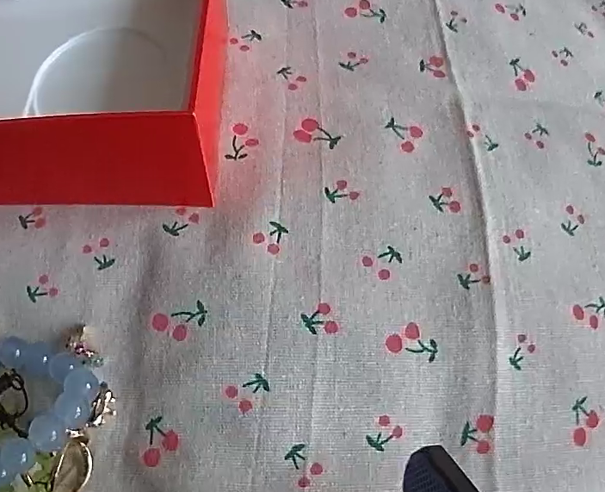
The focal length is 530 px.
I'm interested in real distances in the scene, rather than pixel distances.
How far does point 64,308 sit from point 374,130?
0.13 m

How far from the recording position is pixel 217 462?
0.511ft

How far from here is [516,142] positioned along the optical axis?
0.686ft

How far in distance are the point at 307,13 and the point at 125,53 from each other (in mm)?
93

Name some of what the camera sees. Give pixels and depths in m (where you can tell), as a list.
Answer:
- cherry-print cloth (448, 300): 0.182 m
- pale blue bead bracelet (62, 412)
- red box (17, 166): 0.157 m
- gold pendant (70, 468): 0.150 m

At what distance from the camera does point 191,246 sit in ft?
0.59

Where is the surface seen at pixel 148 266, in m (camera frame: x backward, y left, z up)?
(-0.178, 0.053, -0.007)

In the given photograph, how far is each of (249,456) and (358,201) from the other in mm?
96

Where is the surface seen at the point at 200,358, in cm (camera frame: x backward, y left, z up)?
(-16.7, 3.3, -3.6)

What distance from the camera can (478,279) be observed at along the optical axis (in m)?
0.18

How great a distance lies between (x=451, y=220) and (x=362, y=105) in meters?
0.06

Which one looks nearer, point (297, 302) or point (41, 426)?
point (41, 426)

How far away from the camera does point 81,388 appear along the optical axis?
0.15m

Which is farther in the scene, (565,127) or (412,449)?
(565,127)

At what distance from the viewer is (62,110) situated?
0.543ft

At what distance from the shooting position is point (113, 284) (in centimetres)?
17.5

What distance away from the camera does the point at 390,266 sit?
0.607ft

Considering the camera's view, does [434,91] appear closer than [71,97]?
No
